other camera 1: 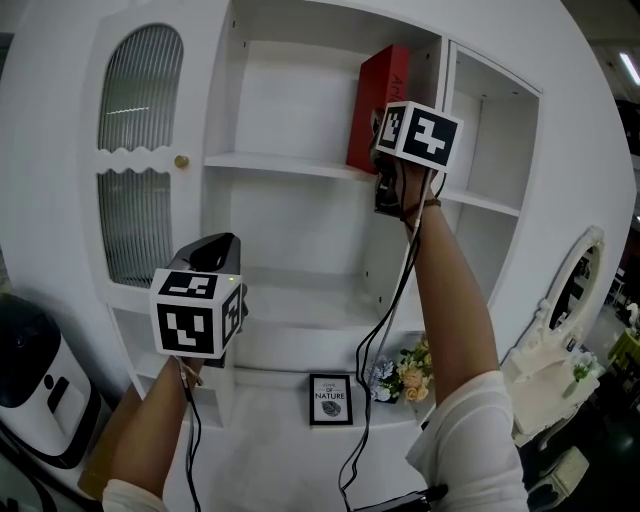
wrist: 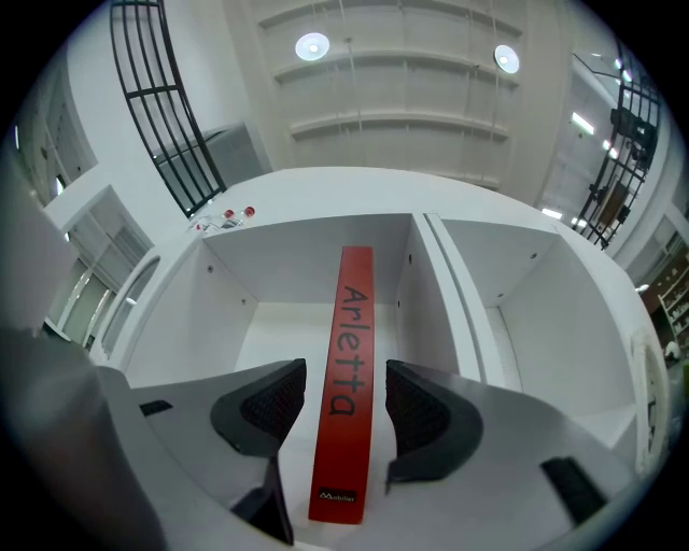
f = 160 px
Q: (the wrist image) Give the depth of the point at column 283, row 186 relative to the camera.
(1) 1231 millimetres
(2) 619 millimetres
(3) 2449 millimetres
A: 1
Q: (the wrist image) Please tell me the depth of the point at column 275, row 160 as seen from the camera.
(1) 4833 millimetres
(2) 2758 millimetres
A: 2
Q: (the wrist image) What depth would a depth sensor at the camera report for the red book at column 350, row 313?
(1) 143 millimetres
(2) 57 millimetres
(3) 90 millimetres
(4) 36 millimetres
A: 1
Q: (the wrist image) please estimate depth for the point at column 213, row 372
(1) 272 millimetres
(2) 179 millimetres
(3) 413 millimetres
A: 1
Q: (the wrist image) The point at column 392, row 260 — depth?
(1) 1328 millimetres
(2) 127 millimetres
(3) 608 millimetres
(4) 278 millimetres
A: 4
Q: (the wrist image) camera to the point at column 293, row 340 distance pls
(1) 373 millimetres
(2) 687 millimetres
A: 1
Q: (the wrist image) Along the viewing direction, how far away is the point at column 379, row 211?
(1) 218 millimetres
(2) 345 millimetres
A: 1
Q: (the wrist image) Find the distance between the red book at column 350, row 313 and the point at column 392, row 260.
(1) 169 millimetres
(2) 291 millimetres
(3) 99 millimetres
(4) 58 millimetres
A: 1
